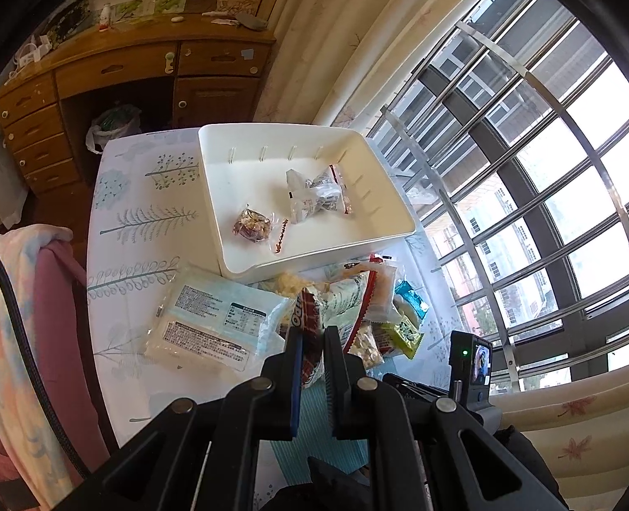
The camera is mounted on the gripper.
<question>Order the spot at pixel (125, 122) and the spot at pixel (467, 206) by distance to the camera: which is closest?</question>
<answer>the spot at pixel (467, 206)</answer>
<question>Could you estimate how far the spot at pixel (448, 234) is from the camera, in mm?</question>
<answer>approximately 600 millimeters</answer>
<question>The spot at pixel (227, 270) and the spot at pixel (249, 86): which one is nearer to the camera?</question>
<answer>the spot at pixel (227, 270)</answer>
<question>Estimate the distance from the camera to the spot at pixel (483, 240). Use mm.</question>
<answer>approximately 511 millimeters</answer>
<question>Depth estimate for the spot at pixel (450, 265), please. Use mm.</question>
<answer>approximately 605 millimeters</answer>
